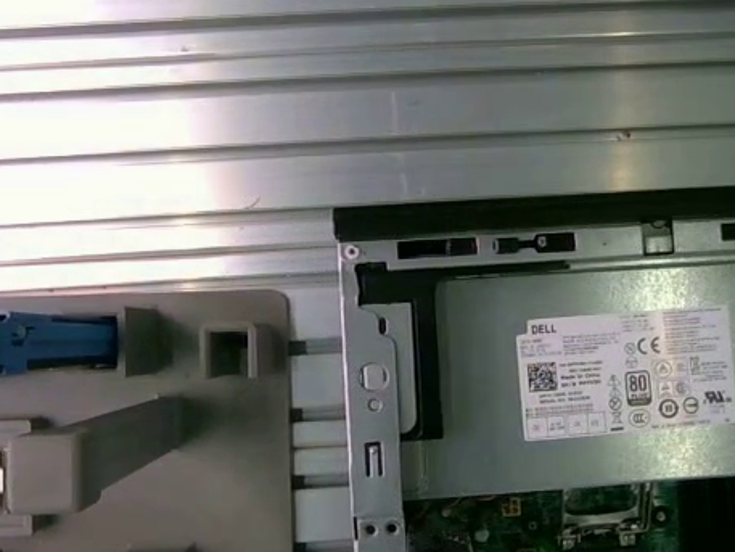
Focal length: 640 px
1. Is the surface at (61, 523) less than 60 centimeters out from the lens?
yes
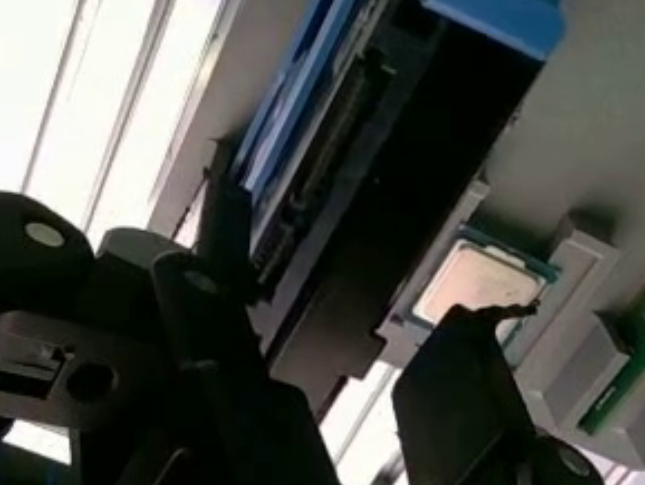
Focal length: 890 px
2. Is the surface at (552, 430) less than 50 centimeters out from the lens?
yes
